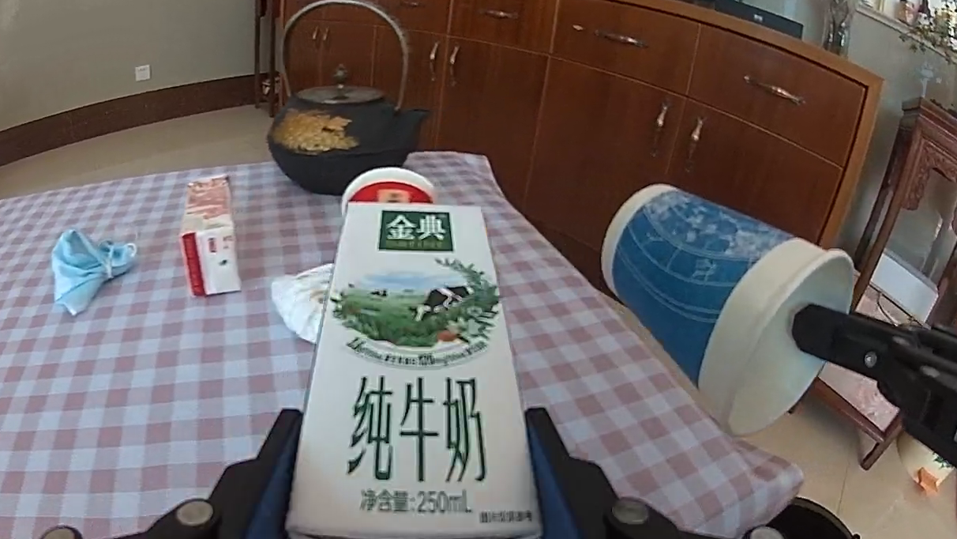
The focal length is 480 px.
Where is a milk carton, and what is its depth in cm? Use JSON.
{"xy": [413, 483], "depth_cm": 9.5}
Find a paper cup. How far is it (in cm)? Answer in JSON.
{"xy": [711, 280], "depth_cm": 12.0}
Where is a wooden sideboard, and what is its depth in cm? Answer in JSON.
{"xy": [592, 94], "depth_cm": 103.7}
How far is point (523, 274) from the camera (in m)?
0.367
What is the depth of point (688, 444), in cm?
23.1
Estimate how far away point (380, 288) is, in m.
0.142
